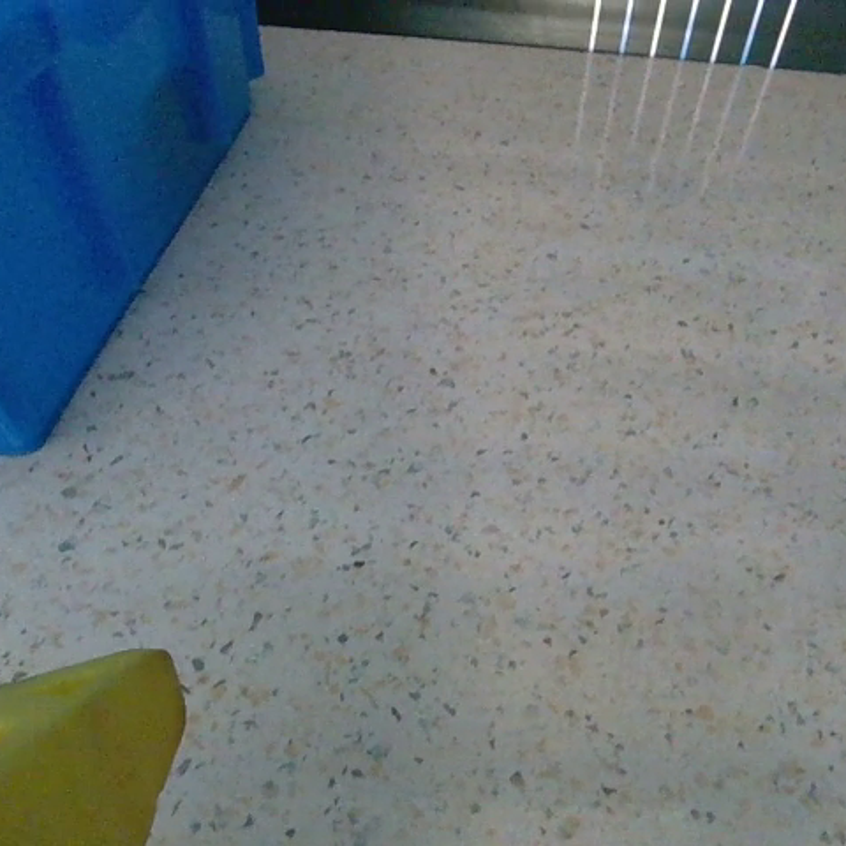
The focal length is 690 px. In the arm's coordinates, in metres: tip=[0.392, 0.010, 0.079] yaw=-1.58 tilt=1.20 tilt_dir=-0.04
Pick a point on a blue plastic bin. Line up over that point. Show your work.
Blue plastic bin: pixel (96, 113)
Spot straight below the gripper: (491, 815)
Offset right in the picture ≈ -0.118 m
Offset up in the picture ≈ 0.157 m
Picture right, in the arm's axes = (cos(yaw), sin(yaw)) = (cos(-1.58), sin(-1.58)) = (-0.009, -1.000)
Picture up, in the arm's axes = (-sin(yaw), cos(yaw)) = (1.000, -0.009)
Move = offset right · picture right + offset up · picture up = -0.118 · (-0.009, -1.000) + 0.157 · (1.000, -0.009) = (0.158, 0.117) m
Goal = tip + move = (0.392, 0.010) + (0.158, 0.117) = (0.550, 0.127) m
Distance to move = √(0.158² + 0.117²) = 0.197 m
Lined up before the move (within 0.02 m)? 0.197 ≥ 0.02, so no
